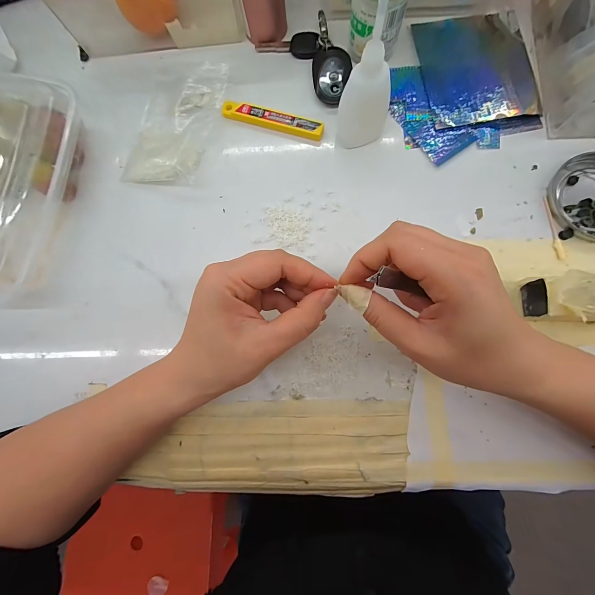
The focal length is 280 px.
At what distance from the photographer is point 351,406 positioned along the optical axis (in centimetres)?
23.3

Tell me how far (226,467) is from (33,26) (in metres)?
0.568

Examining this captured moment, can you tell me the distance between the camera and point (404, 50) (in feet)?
0.938

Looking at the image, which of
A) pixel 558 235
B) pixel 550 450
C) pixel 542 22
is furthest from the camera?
pixel 542 22

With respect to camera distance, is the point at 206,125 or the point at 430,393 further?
the point at 206,125

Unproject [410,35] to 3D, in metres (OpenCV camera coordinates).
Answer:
(0.115, -0.265, 0.286)

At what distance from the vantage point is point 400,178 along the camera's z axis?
266 millimetres

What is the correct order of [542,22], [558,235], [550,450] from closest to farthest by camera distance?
1. [550,450]
2. [558,235]
3. [542,22]

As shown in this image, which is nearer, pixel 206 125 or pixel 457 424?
pixel 457 424

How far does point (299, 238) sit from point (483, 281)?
0.157m

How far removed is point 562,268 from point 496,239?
0.058 metres

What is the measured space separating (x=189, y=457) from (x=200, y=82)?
1.122 ft

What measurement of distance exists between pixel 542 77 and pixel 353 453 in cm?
38.4

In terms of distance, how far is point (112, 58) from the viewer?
1.085ft

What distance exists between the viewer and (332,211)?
264mm

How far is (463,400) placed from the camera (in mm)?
228

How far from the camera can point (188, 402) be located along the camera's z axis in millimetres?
179

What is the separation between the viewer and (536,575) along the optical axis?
795 mm

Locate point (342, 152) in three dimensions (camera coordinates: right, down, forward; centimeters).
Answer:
(4.3, -13.9, 27.1)

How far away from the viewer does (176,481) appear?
235 millimetres

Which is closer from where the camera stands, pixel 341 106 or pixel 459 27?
pixel 341 106

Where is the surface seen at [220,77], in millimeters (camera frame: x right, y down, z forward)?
(-73, -210, 270)

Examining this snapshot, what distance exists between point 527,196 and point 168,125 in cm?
34.8
